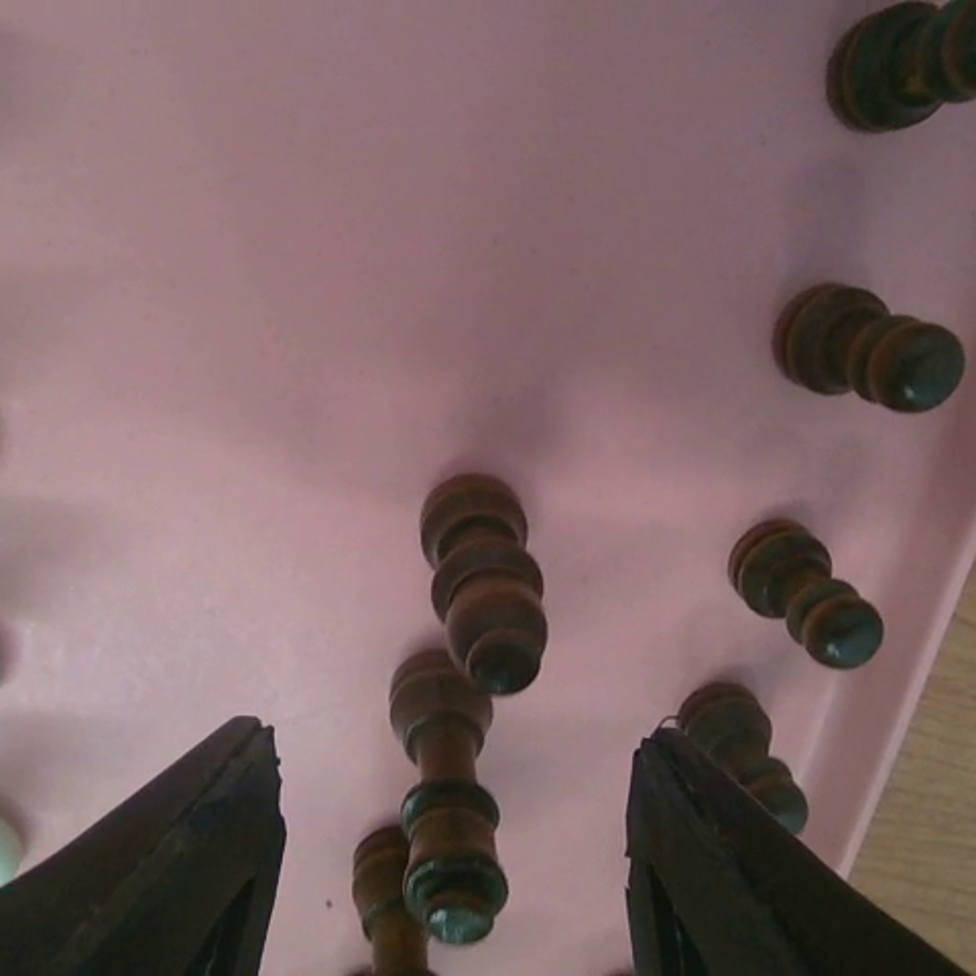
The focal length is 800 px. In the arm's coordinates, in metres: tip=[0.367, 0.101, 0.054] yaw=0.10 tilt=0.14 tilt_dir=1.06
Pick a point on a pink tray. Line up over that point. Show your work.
Pink tray: pixel (279, 263)
Going straight down, the gripper lands at: (445, 607)
Gap right in the picture ≈ -0.024 m
Gap up in the picture ≈ 0.056 m
Picture right, in the arm's axes = (cos(yaw), sin(yaw)) = (cos(0.10), sin(0.10)) = (0.995, 0.100)
Picture up, in the arm's axes = (-sin(yaw), cos(yaw)) = (-0.100, 0.995)
Move = gap right × picture right + gap up × picture up = -0.024 × (0.995, 0.100) + 0.056 × (-0.100, 0.995) = (-0.029, 0.053) m
Target = tip + move = (0.367, 0.101) + (-0.029, 0.053) = (0.338, 0.154) m
Length of the move = √((-0.029)² + 0.053²) = 0.060 m
Lined up already (within 0.02 m)? 0.060 ≥ 0.02, so no
